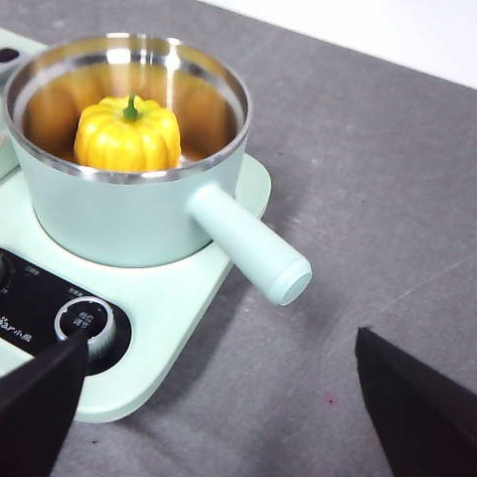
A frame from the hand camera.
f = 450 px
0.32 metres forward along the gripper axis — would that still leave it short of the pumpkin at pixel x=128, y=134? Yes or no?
No
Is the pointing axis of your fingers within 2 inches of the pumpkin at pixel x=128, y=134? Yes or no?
No
